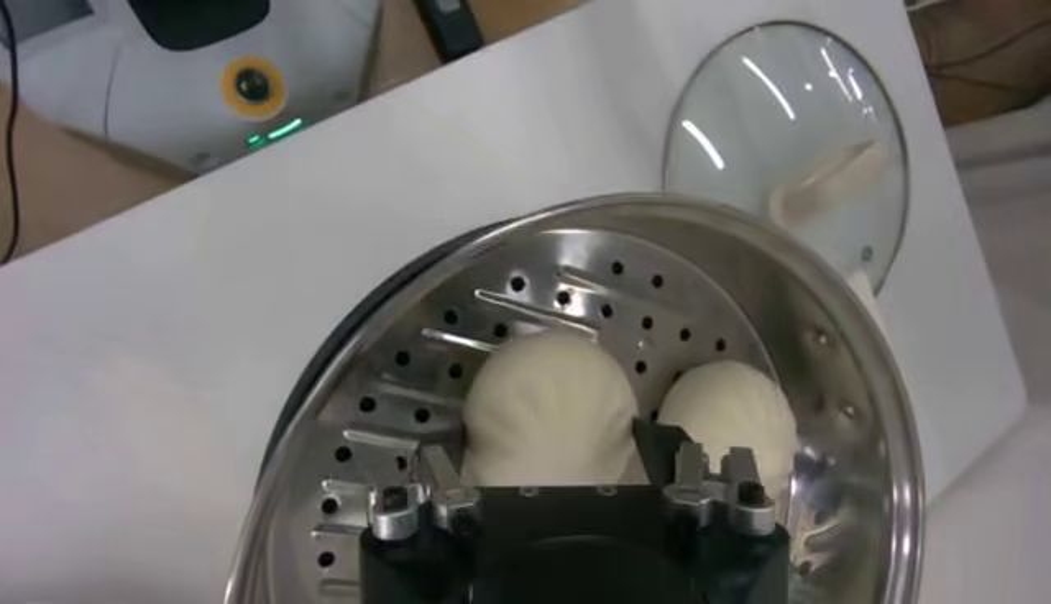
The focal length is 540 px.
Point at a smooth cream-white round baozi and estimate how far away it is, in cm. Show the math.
Pixel: (725, 401)
Endpoints: (684, 373), (790, 468)
Apparent size = √((790 - 684)² + (468 - 373)²) = 142 px
True size ≈ 6.7 cm
Distance from the camera = focal length · true size / apparent size = 540 · 6.7 / 142 = 25.5 cm
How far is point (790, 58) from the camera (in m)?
0.500
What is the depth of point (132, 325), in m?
0.334
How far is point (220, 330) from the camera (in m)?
0.351
